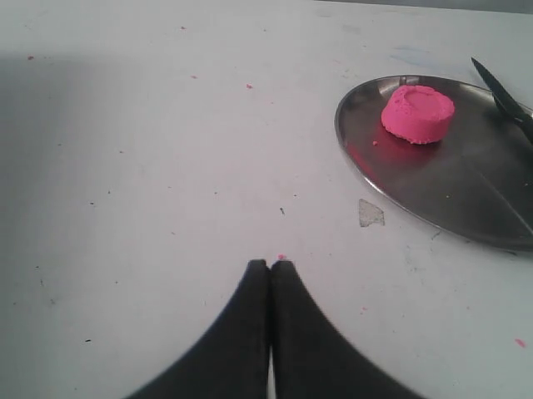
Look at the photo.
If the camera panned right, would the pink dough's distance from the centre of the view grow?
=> no
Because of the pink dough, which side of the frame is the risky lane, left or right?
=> right
